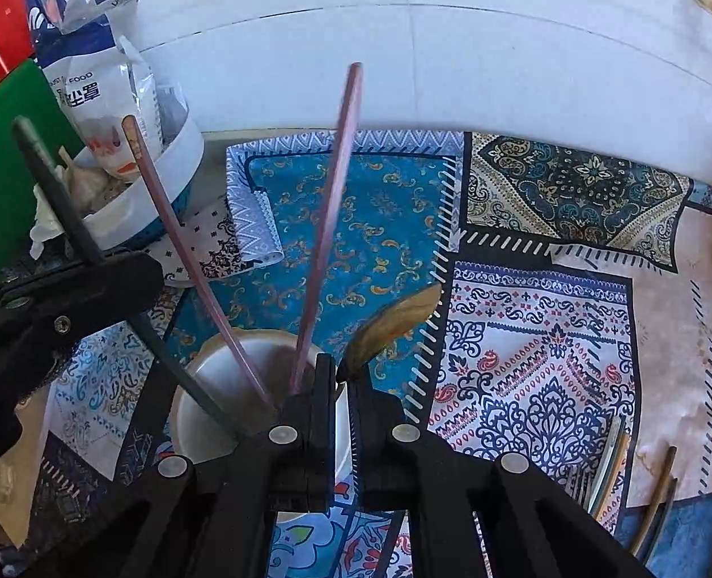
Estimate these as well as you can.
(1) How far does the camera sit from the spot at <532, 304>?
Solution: 252 millimeters.
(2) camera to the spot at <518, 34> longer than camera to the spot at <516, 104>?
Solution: No.
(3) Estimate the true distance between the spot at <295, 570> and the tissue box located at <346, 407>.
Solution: Not in the image.
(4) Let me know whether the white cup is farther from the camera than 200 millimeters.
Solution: No.
